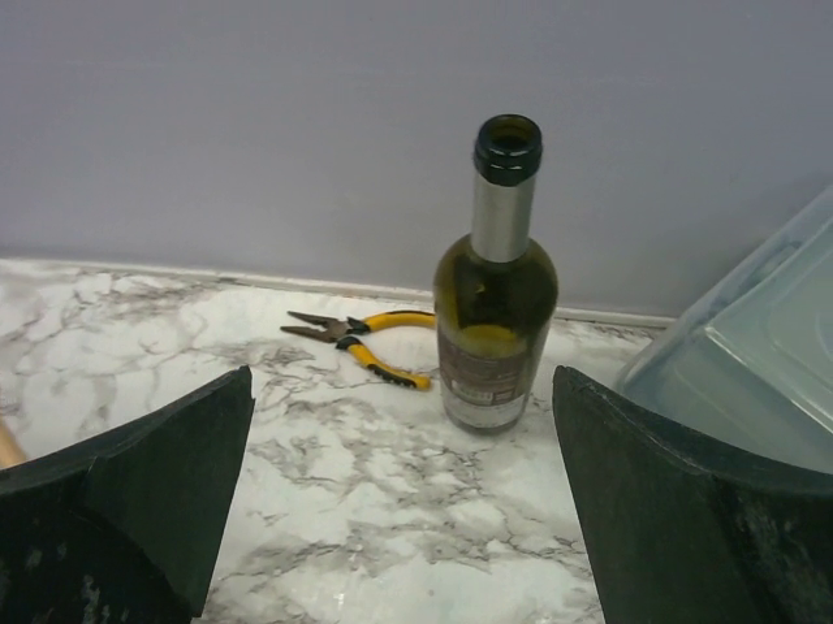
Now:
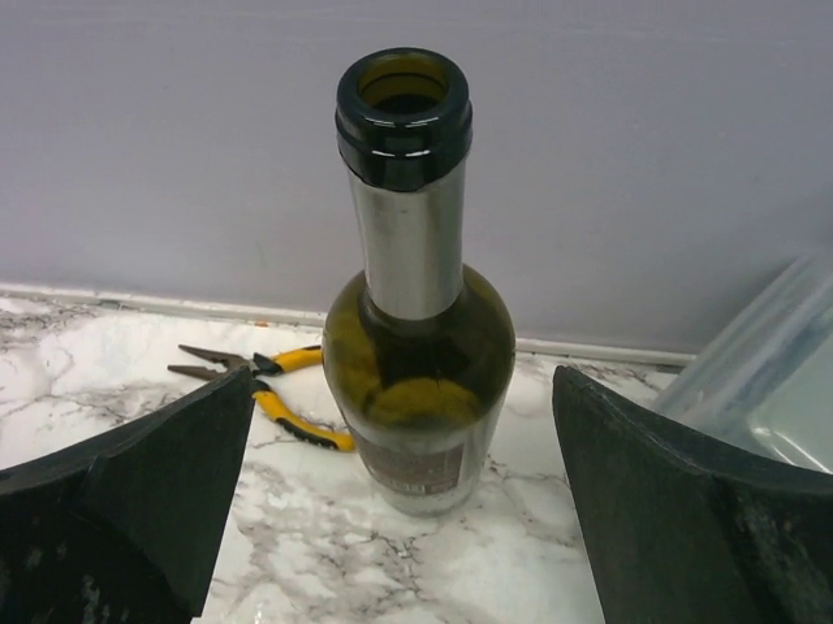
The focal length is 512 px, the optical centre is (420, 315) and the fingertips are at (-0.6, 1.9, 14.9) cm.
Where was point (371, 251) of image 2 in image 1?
[480, 220]
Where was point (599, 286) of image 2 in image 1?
[618, 263]
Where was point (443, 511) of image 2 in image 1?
[499, 428]
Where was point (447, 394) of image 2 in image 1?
[512, 323]
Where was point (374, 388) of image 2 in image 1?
[468, 311]
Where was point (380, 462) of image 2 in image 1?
[465, 370]
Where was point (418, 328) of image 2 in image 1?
[500, 267]
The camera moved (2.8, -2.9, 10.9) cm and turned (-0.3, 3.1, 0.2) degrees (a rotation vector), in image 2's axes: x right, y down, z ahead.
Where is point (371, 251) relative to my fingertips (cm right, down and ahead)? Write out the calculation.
Match in image 1: (480, 220)
Lens distortion: small
With the camera's turn undone = (480, 220) rotated by (0.3, -3.1, -0.2) degrees = (452, 218)
Shift in x = 452 - 371 = 81 px
Pixels from centre = 452 - 420 = 32 px
Depth = (focal length · move right - pixels from centre · move ahead) / shift = (512 · 2.8 - 32 · 10.9) / 81 = (1433.6 - 348.8) / 81 = 1084.8 / 81 = 13.4 cm
Right of the camera = (x - centre x) · depth / focal length = (371 - 420) · 13.4 / 512 = -1.3 cm
Down from the camera = (y - centre y) · depth / focal length = (251 - 315) · 13.4 / 512 = -1.7 cm
Offset = (right, down, depth) - fingertips = (-1.3, -1.7, 13.4) - (-0.6, 1.9, 14.9) = (-0.7, -3.6, -1.5) cm
Between the fingers? no
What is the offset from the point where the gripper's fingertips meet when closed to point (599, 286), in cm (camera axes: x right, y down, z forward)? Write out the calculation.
Match in image 1: (618, 263)
Lens distortion: small
With the camera's turn undone = (618, 263) rotated by (0.3, -3.1, -0.2) degrees = (587, 261)
Shift in y = 261 - 286 = -25 px
Pixels from centre = 261 - 315 = -54 px
Depth = (focal length · move down - pixels from centre · move ahead) / shift = (512 · (-2.9) - (-54) · 10.9) / (-25) = (-1484.8 - (-588.6)) / (-25) = -896.2 / (-25) = 35.8 cm
Right of the camera = (x - centre x) · depth / focal length = (599 - 420) · 35.8 / 512 = 12.5 cm
Down from the camera = (y - centre y) · depth / focal length = (286 - 315) · 35.8 / 512 = -2.0 cm
Offset = (right, down, depth) - fingertips = (12.5, -2.0, 35.8) - (-0.6, 1.9, 14.9) = (13.1, -3.9, 20.9) cm
Between the fingers? no
